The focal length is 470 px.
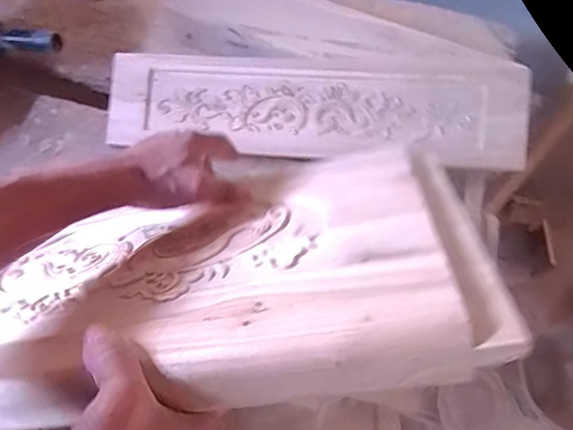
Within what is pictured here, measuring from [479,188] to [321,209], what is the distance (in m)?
0.389

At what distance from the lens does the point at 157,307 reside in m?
0.352

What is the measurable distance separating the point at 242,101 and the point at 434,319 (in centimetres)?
50.2

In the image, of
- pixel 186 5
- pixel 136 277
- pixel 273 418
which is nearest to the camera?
pixel 136 277

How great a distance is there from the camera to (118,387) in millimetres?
268

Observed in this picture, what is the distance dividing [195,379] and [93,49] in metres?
0.721

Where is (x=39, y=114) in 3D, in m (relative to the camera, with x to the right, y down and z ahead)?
(-0.395, -0.161, 0.759)

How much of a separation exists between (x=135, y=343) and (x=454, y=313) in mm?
201

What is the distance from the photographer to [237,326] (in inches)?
11.93

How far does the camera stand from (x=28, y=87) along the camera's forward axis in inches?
30.46

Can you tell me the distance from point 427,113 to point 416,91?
0.035m

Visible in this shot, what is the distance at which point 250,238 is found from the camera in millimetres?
408

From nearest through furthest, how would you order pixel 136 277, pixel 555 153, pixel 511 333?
1. pixel 511 333
2. pixel 136 277
3. pixel 555 153

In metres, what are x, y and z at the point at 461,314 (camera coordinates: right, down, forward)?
(0.097, 0.055, 0.263)

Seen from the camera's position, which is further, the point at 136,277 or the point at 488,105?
the point at 488,105

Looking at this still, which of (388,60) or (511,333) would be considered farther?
(388,60)

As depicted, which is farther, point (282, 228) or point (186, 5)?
point (186, 5)

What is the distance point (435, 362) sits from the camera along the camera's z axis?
26.6cm

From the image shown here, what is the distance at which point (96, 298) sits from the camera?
388mm

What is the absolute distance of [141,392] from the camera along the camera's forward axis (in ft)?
0.879

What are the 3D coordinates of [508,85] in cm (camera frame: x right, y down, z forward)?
(30.3, -17.8, 64.9)

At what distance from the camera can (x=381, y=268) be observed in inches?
12.53

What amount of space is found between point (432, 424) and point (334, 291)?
3.479ft
